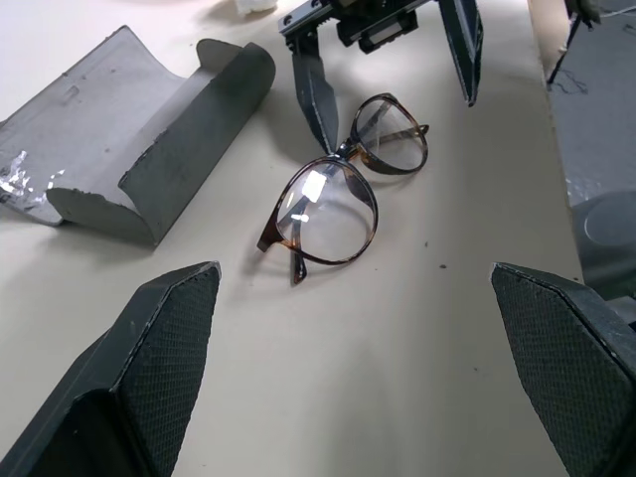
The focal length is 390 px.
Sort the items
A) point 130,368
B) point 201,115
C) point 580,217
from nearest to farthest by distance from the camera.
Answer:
point 130,368
point 201,115
point 580,217

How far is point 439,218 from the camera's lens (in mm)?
191

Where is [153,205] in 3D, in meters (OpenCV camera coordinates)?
(-0.080, -0.017, 0.190)

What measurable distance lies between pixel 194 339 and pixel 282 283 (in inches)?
3.69

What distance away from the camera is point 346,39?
239 millimetres

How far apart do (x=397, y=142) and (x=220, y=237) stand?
0.115 metres

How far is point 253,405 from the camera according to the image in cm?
14.4

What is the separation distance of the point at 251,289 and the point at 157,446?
11.1cm

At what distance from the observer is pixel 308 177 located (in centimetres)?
20.1

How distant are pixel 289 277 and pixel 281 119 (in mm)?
122

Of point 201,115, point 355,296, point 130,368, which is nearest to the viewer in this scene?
point 130,368

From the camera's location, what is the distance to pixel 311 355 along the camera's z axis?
15.4 centimetres

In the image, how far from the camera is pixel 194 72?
30.7cm

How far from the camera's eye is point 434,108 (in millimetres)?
245

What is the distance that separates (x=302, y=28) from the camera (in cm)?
22.6

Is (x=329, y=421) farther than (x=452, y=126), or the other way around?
(x=452, y=126)

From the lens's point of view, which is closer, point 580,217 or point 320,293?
point 320,293

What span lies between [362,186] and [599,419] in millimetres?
148

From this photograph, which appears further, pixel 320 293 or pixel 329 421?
pixel 320 293

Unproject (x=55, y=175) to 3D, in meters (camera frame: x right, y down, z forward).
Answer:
(-0.157, -0.039, 0.232)

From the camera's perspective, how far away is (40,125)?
23.3cm

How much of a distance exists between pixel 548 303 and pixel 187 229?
170mm

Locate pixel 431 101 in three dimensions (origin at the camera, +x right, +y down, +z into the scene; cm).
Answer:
(7.4, -8.9, 25.1)
